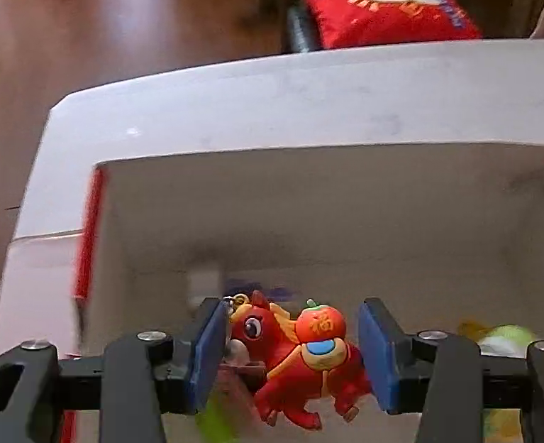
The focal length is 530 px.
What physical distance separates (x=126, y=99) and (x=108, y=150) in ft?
0.23

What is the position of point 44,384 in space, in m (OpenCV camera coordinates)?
(-0.041, 0.030, 0.087)

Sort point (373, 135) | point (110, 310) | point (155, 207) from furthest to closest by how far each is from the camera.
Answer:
point (373, 135), point (155, 207), point (110, 310)

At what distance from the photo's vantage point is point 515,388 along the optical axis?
92 millimetres

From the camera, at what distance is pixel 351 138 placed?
453mm

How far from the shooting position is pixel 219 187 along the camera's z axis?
1.002 feet

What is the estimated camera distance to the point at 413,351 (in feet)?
0.36

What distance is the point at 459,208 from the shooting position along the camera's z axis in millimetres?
331

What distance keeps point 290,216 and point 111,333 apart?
128 millimetres

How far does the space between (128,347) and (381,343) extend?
0.06m

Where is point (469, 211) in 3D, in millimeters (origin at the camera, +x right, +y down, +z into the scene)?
(130, -5, 335)

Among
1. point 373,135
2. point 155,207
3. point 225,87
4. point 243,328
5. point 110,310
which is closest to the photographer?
point 243,328

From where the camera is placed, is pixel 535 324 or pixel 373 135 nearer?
pixel 535 324

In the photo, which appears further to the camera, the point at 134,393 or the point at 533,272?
the point at 533,272

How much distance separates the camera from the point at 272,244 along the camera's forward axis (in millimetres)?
346

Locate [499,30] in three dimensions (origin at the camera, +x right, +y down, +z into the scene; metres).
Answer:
(0.950, -0.786, 1.973)

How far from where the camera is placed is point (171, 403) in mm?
104

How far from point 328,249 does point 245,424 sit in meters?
0.13

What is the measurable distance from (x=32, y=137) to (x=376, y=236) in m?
1.49

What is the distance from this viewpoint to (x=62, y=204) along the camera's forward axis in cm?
40.2

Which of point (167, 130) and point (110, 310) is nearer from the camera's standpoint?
point (110, 310)

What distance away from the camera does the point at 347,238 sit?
1.136ft

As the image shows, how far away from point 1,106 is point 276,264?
1.66m
